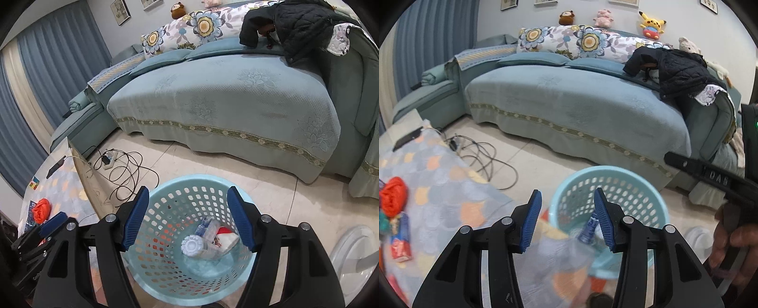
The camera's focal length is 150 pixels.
Input: distance camera the surface at (493, 97)
Output: Depth: 808 mm.
Input: the depth at the surface at (618, 213)?
Output: It's roughly 85 mm from the lens.
Input: What's the z-distance of the surface at (608, 271) from the camera?
Output: Somewhere near 176 mm.
Input: Of the two, the surface at (644, 124) and the surface at (562, 206), which is closest to the camera?
Output: Closer: the surface at (562, 206)
Input: Please report the distance between the lens and the surface at (636, 65).
Output: Close to 635 mm.
Input: How much is the distance from the surface at (644, 124) to the surface at (493, 97)?
Output: Approximately 885 mm.
Input: How far from the camera would you say the surface at (656, 127) is?
Output: Around 526 mm.
Input: How far is the surface at (608, 271) away from the surface at (618, 213)?
Output: About 178 mm apart.
